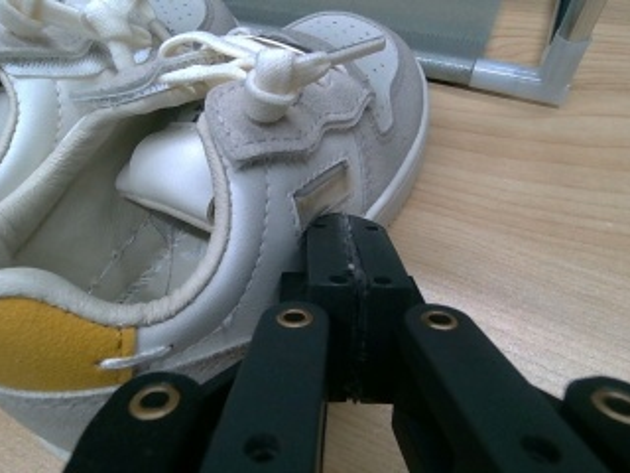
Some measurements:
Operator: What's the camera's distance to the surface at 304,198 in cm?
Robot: 9.4 cm.
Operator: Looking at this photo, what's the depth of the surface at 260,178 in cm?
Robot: 8.5 cm.
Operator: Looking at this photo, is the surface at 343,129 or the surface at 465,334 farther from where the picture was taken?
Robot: The surface at 343,129.
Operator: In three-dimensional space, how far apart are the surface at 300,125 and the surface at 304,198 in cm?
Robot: 1.6 cm.
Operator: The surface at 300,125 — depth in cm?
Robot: 9.2 cm.
